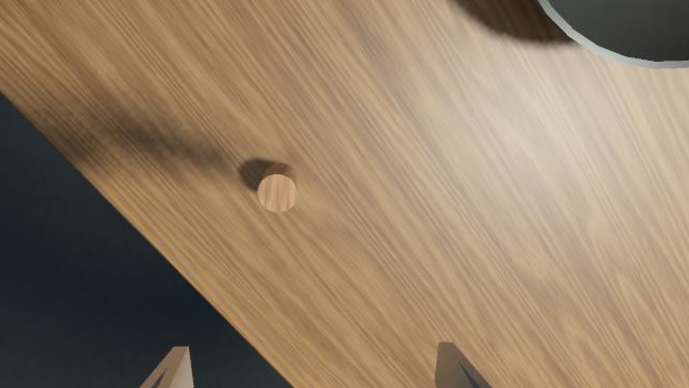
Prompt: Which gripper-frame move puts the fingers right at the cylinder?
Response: Left 1.8 centimetres; up 1.6 centimetres; forward 12.2 centimetres

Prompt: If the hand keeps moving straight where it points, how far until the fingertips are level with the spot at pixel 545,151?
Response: About 14.3 centimetres

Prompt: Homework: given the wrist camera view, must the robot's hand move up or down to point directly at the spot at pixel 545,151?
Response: Up

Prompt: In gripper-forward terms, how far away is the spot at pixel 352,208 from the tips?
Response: About 14.6 centimetres

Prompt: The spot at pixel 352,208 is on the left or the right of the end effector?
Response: Right

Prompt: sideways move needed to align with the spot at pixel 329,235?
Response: Right 1.0 centimetres

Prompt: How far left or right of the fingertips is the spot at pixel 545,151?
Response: Right 13.4 centimetres

